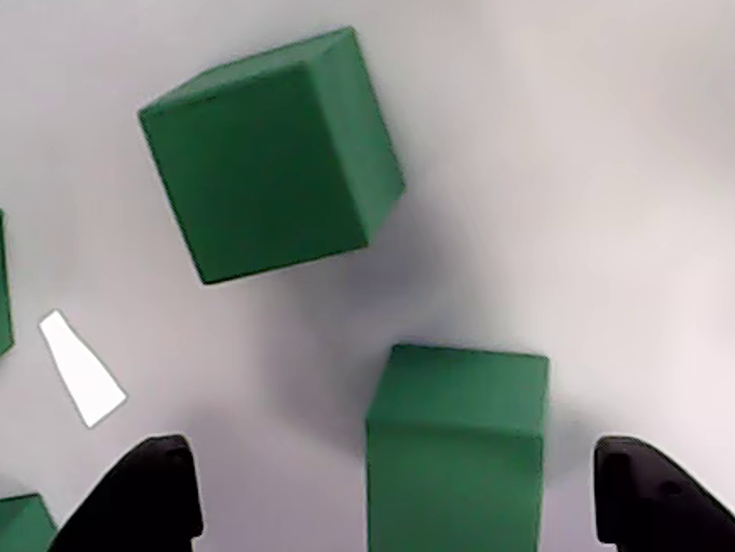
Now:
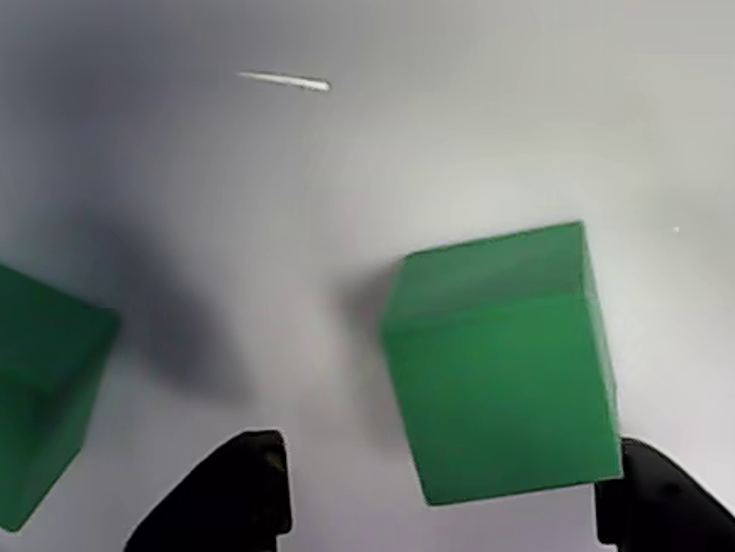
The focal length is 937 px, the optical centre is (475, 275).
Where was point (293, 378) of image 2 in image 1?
[147, 204]
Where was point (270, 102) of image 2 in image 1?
out of view
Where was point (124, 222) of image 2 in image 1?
out of view
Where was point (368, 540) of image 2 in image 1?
[261, 347]
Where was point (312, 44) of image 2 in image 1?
out of view
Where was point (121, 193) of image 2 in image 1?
out of view
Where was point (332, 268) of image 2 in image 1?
[144, 94]
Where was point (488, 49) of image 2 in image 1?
out of view
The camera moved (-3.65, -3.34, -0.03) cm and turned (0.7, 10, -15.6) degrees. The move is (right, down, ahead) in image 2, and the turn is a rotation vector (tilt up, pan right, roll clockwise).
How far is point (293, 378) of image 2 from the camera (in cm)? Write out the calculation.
Same point in image 1: (147, 204)
Lens distortion: too large to triangulate
Depth by eye ≈ 10.6 cm
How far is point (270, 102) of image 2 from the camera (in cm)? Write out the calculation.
Same point in image 1: out of view, so can't triangulate
Depth by eye ≈ 9.4 cm
